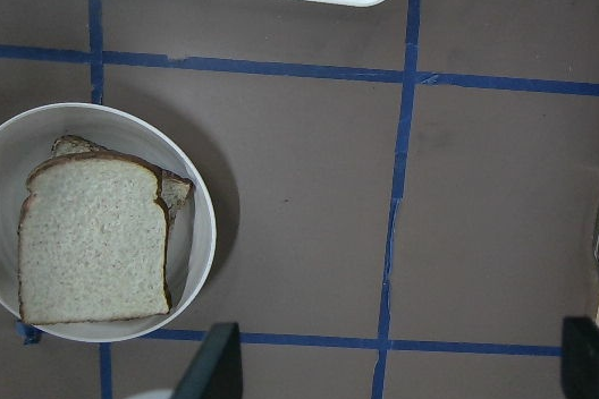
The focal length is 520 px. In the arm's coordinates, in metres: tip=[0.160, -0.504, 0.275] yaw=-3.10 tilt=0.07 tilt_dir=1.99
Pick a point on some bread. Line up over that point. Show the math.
Bread: pixel (92, 226)
Where the gripper would land: (365, 160)
Gap right in the picture: about -0.206 m
Gap up in the picture: about -0.036 m
Picture right, in the arm's axes = (cos(yaw), sin(yaw)) = (cos(-3.10), sin(-3.10)) = (-0.999, -0.042)
Picture up, in the arm's axes = (-sin(yaw), cos(yaw)) = (0.042, -0.999)
Move = gap right * picture right + gap up * picture up = -0.206 * (-0.999, -0.042) + (-0.036) * (0.042, -0.999) = (0.204, 0.045) m
Target = tip + move = (0.160, -0.504) + (0.204, 0.045) = (0.364, -0.459) m
Length of the move = sqrt(0.204^2 + 0.045^2) = 0.209 m
Lined up before moving (within 0.02 m)? 0.209 >= 0.02, so no
